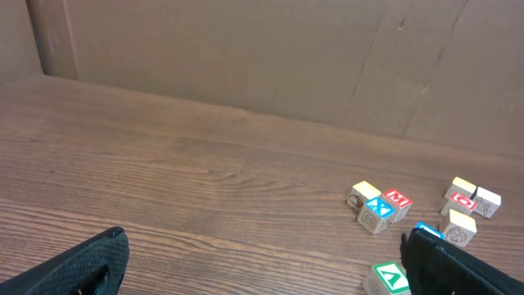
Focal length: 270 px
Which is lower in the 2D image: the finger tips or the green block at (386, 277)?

the green block at (386, 277)

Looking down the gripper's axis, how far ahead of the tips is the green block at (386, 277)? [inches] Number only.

4.0

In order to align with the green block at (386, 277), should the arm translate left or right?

right

